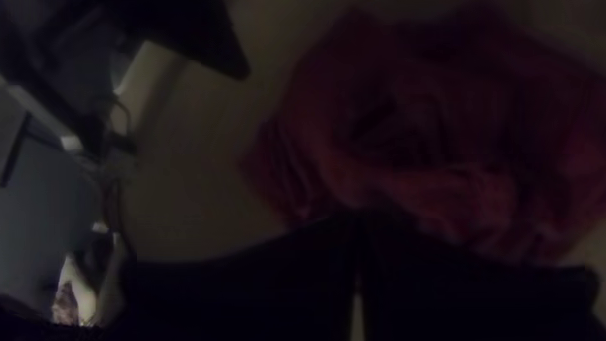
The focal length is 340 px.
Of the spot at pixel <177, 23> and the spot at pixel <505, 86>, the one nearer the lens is the spot at pixel <177, 23>.
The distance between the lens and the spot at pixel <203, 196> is 0.42 m.
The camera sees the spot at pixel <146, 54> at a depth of 0.73 m.
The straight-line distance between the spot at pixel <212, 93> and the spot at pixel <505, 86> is 0.38 m.
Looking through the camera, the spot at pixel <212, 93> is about 0.47 m away.
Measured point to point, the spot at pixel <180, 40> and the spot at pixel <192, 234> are 0.30 m apart.
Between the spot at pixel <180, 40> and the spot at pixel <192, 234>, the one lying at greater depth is the spot at pixel <192, 234>.
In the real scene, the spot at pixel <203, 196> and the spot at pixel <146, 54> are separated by 0.51 m, point to point.
